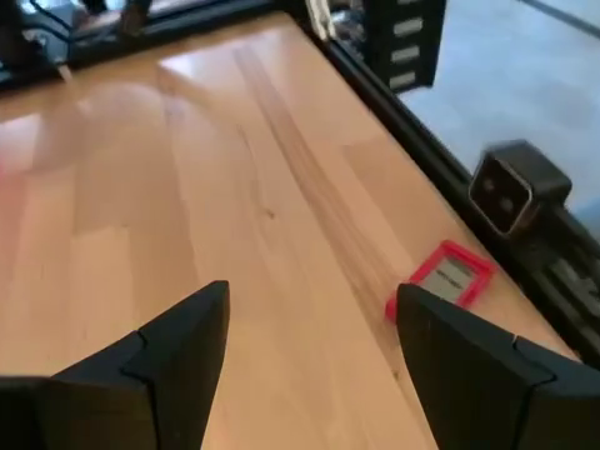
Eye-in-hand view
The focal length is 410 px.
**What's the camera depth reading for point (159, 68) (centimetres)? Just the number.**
48.9

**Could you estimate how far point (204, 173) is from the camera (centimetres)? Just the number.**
35.3

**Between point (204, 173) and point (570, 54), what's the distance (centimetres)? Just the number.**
213.5

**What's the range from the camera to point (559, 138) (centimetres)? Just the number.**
153.8

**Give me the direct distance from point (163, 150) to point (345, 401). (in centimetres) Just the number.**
28.0

